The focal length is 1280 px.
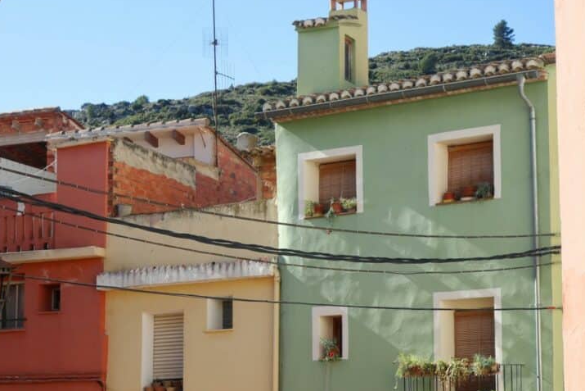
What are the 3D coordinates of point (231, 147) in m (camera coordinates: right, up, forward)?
(-1.46, 1.14, 30.85)

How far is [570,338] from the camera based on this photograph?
21.5 feet

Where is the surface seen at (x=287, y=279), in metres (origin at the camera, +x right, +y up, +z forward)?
(-0.09, -1.45, 22.32)

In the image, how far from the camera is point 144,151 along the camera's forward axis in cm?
2553

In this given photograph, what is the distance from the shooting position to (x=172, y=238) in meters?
23.7

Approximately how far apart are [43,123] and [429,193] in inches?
477

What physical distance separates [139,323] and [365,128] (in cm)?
556

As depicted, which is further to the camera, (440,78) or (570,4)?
(440,78)

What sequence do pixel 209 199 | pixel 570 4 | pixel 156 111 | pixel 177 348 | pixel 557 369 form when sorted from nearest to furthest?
pixel 570 4 < pixel 557 369 < pixel 177 348 < pixel 209 199 < pixel 156 111

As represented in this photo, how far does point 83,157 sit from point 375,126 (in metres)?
5.99

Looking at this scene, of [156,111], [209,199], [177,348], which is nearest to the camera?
[177,348]

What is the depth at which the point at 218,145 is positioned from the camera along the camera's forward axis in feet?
97.7

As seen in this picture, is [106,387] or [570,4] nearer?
[570,4]

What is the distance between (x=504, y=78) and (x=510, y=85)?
18 cm

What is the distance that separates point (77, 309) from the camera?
24.0 meters

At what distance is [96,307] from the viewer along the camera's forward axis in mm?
23895

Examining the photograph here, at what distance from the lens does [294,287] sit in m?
22.2

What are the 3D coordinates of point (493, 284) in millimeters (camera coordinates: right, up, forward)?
(3168, -1392, 20229)

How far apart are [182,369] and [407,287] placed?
4.76 m

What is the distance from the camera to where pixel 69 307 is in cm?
2413

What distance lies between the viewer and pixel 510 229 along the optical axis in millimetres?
20173

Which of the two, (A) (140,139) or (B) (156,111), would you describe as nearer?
(A) (140,139)

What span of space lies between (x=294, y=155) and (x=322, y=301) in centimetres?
271
